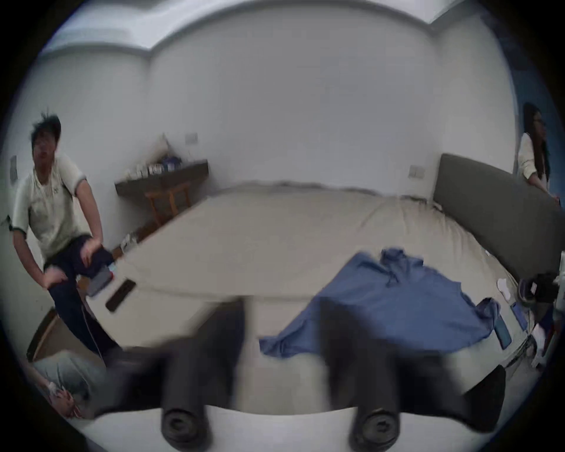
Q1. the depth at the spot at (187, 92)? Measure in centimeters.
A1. That's 115.3 centimeters.

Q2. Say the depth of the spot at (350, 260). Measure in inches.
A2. It's 22.4 inches away.

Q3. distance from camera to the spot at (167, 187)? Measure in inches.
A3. About 41.7 inches from the camera.

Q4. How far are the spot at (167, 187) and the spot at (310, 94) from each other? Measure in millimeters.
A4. Looks like 1334 millimeters.

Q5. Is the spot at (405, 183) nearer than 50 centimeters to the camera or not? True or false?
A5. false

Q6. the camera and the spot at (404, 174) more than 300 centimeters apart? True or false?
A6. false

